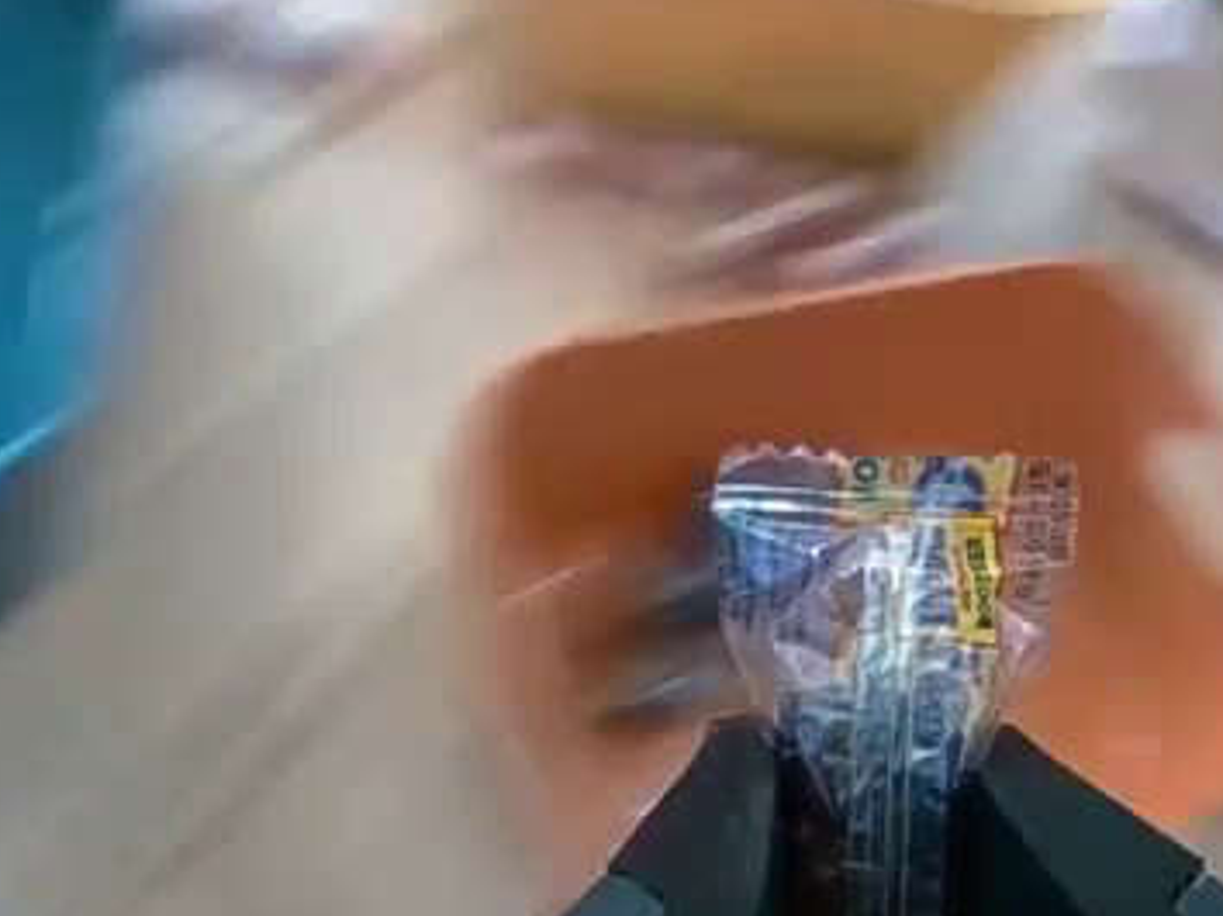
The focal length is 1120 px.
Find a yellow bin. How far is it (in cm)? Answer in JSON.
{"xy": [768, 50], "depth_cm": 34.0}
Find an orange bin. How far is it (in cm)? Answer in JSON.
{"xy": [1200, 689], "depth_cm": 35.1}
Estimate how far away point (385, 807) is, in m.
0.254
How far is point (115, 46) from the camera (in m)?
0.296
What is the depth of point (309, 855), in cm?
24.4
